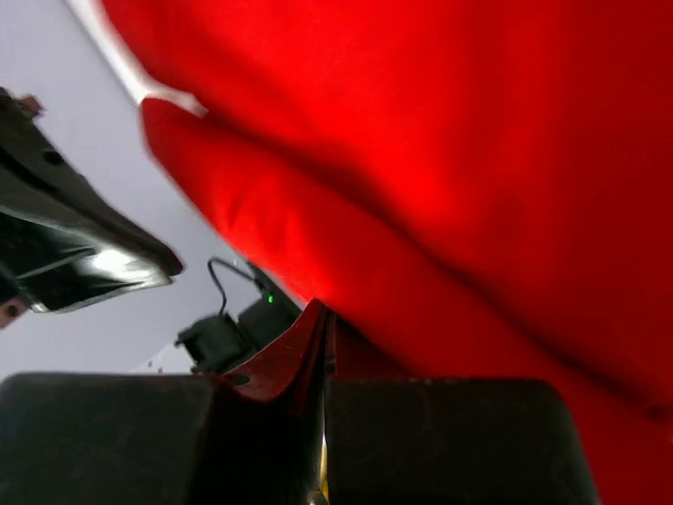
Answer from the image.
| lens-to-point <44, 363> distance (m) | 0.716 |
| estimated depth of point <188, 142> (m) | 0.168 |
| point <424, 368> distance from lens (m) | 0.107 |
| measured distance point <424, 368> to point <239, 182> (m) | 0.093 |
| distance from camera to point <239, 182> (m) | 0.151 |
